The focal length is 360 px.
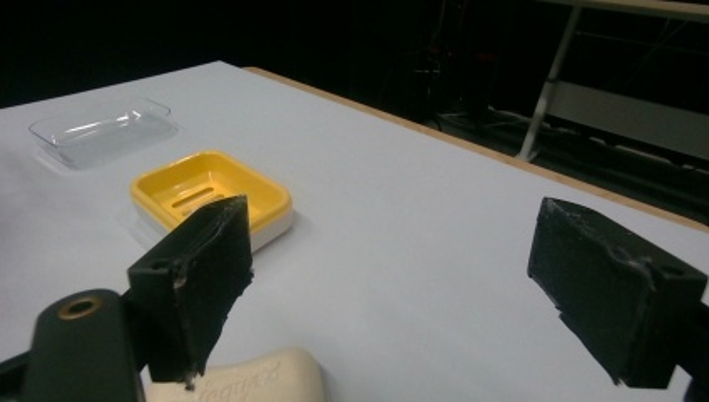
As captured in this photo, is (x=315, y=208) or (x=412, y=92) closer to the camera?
(x=315, y=208)

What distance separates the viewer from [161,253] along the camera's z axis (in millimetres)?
64

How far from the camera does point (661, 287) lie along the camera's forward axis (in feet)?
0.185

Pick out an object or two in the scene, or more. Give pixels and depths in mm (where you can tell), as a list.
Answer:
- soap [268, 377]: 188 mm
- dish [208, 196]
- clear tray [101, 129]

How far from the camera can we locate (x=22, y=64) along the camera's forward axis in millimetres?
937

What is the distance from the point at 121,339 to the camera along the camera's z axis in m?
0.051

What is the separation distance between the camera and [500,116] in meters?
1.904

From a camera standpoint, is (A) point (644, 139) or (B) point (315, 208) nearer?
(B) point (315, 208)

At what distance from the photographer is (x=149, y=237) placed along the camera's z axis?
1.037 feet

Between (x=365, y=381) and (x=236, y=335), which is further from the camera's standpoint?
(x=236, y=335)

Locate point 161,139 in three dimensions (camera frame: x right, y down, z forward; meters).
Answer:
(-0.243, -0.076, 0.456)

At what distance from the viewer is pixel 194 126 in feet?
1.616

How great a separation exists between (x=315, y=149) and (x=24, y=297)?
0.991 feet

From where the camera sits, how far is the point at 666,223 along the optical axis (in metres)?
0.364

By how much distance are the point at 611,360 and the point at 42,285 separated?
0.346 m

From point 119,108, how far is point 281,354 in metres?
0.484

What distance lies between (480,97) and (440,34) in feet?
1.258

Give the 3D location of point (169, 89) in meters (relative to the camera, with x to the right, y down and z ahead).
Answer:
(-0.305, -0.183, 0.598)
